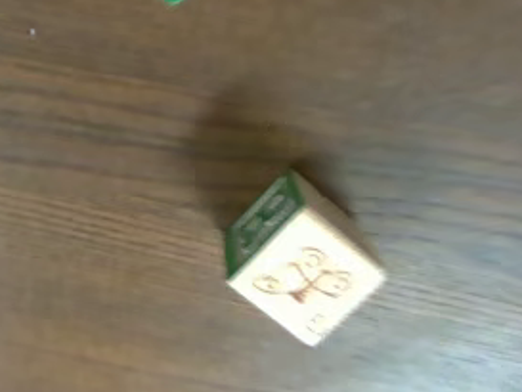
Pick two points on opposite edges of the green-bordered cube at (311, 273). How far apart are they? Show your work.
Real span ≈ 4.0 cm
Endpoints: (248, 210), (351, 313)
Span in the image = sqrt((351 - 248)^2 + (313 - 210)^2) = 146 px
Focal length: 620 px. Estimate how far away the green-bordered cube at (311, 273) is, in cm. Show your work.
Distance = focal length * real span / span in the image = 620 * 4.0 / 146 = 17.0 cm
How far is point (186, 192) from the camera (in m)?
0.19
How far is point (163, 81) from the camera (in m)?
0.18
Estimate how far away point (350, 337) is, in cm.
20.5
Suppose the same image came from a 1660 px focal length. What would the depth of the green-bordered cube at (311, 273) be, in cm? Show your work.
Distance = focal length * real span / span in the image = 1660 * 4.0 / 146 = 45.5 cm
